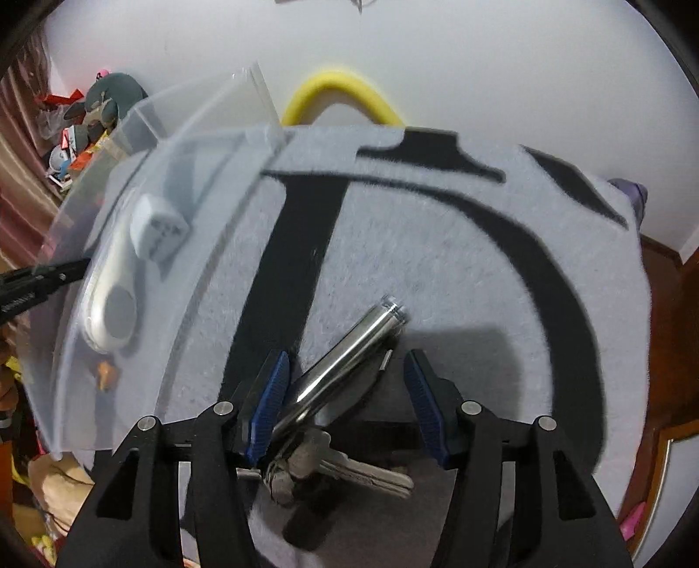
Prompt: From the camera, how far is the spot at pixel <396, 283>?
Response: 138 millimetres

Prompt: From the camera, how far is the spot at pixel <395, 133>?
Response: 182 millimetres

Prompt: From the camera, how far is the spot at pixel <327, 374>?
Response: 115 millimetres

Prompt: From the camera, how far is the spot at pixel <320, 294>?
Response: 142 millimetres

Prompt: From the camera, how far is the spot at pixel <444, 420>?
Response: 65 millimetres

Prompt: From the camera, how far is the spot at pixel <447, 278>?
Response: 135 millimetres

